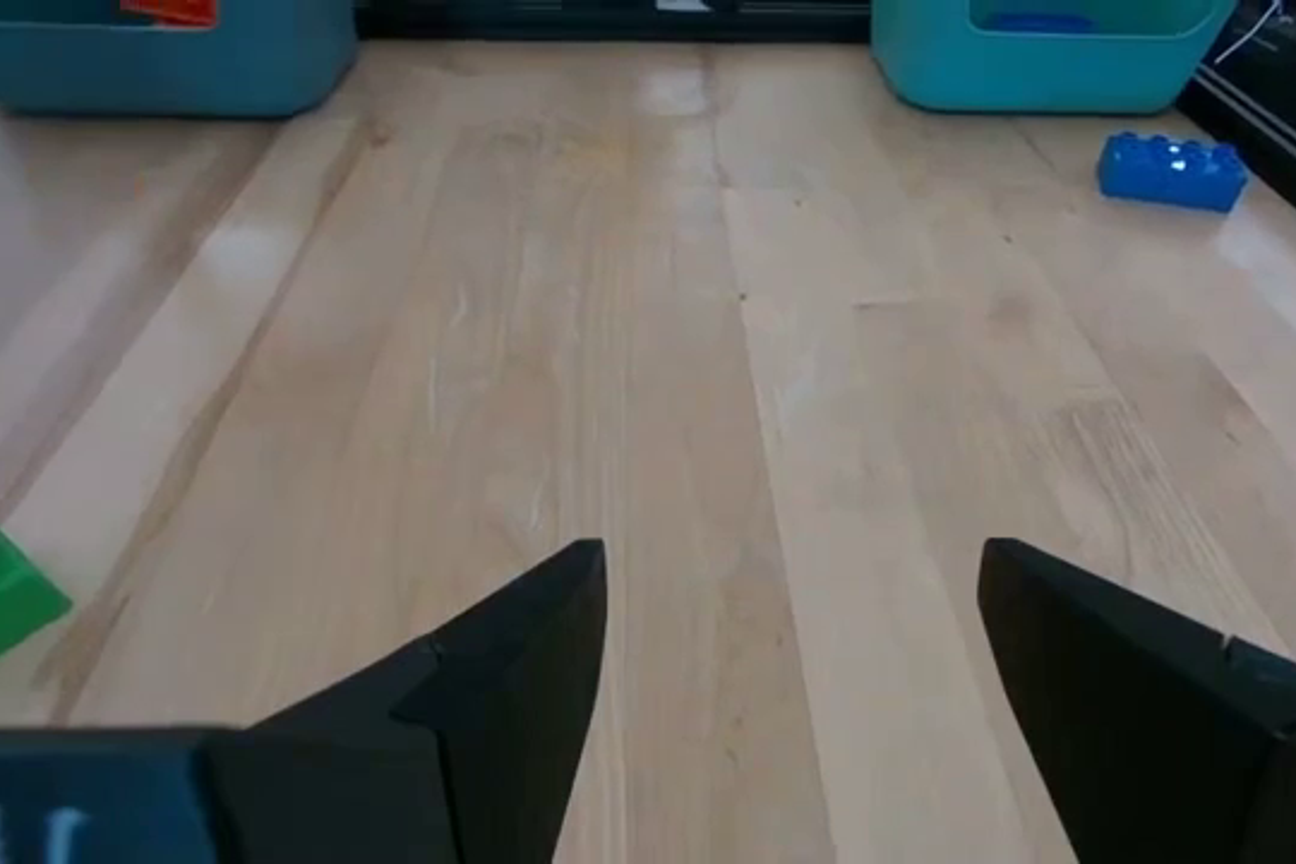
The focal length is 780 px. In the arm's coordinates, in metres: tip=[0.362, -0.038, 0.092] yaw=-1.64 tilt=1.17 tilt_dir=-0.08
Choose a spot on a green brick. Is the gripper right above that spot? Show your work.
Green brick: at (8, 601)
Where the gripper would land: (756, 828)
Gap right in the image ≈ -0.188 m
Gap up in the image ≈ 0.046 m
Image right, in the arm's axes = (cos(yaw), sin(yaw)) = (cos(-1.64), sin(-1.64)) = (-0.069, -0.998)
Image up, in the arm's axes = (-sin(yaw), cos(yaw)) = (0.998, -0.069)
Move = gap right * image right + gap up * image up = -0.188 * (-0.069, -0.998) + 0.046 * (0.998, -0.069) = (0.059, 0.184) m
Target = tip + move = (0.362, -0.038) + (0.059, 0.184) = (0.421, 0.146) m
Distance to move = sqrt(0.059^2 + 0.184^2) = 0.193 m
Lined up (within 0.02 m)? 0.193 >= 0.02, so no
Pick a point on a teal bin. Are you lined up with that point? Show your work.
Teal bin: at (958, 63)
Where the gripper would land: (756, 828)
Gap right in the image ≈ 0.122 m
Gap up in the image ≈ 0.385 m
Image right, in the arm's axes = (cos(yaw), sin(yaw)) = (cos(-1.64), sin(-1.64)) = (-0.069, -0.998)
Image up, in the arm's axes = (-sin(yaw), cos(yaw)) = (0.998, -0.069)
Move = gap right * image right + gap up * image up = 0.122 * (-0.069, -0.998) + 0.385 * (0.998, -0.069) = (0.376, -0.148) m
Target = tip + move = (0.362, -0.038) + (0.376, -0.148) = (0.738, -0.186) m
Distance to move = sqrt(0.376^2 + (-0.148)^2) = 0.404 m
Lined up (within 0.02 m)? 0.404 >= 0.02, so no
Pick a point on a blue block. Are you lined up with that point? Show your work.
Blue block: at (1160, 169)
Where the gripper would land: (756, 828)
Gap right in the image ≈ 0.208 m
Gap up in the image ≈ 0.301 m
Image right, in the arm's axes = (cos(yaw), sin(yaw)) = (cos(-1.64), sin(-1.64)) = (-0.069, -0.998)
Image up, in the arm's axes = (-sin(yaw), cos(yaw)) = (0.998, -0.069)
Move = gap right * image right + gap up * image up = 0.208 * (-0.069, -0.998) + 0.301 * (0.998, -0.069) = (0.286, -0.228) m
Target = tip + move = (0.362, -0.038) + (0.286, -0.228) = (0.648, -0.266) m
Distance to move = sqrt(0.286^2 + (-0.228)^2) = 0.366 m
Lined up (within 0.02 m)? 0.366 >= 0.02, so no
